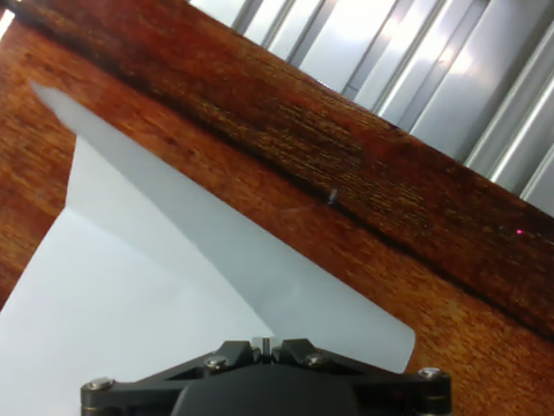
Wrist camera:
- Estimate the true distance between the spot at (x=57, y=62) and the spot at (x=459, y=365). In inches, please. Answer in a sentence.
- I'd say 12.3 inches.
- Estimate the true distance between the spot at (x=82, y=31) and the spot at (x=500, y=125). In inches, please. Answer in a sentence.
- I'd say 10.3 inches.
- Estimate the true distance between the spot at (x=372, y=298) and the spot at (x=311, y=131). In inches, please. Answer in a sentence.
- I'd say 4.3 inches.
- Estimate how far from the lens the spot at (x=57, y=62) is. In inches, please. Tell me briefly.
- 12.8 inches from the camera.
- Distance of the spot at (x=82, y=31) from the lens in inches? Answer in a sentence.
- It's roughly 12.7 inches from the lens.
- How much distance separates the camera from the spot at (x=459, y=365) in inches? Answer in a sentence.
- The spot at (x=459, y=365) sits about 12.7 inches away.
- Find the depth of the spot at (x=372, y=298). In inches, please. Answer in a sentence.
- I'd estimate 12.7 inches.
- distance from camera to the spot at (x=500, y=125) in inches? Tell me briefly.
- 12.4 inches, roughly.
